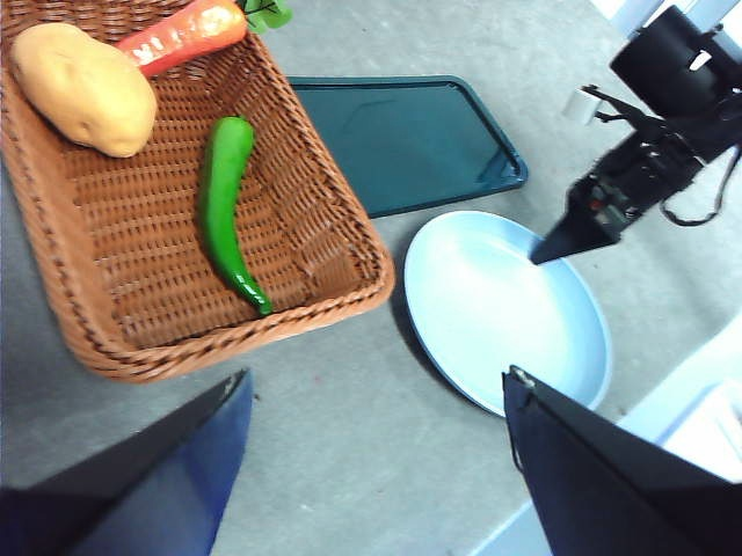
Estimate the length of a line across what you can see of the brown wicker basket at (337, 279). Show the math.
Actual size: about 20.0 cm
Edges: (32, 240), (320, 141)
Size in the image = sqrt((320 - 32)^2 + (240 - 141)^2) = 305 px
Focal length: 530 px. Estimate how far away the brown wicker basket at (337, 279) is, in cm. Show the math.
Depth = focal length * actual size / size in the image = 530 * 20.0 / 305 = 34.8 cm
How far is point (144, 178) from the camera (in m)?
0.373
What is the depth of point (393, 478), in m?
0.344
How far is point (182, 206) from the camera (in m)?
0.374
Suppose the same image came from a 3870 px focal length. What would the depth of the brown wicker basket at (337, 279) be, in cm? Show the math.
Depth = focal length * actual size / size in the image = 3870 * 20.0 / 305 = 253.8 cm
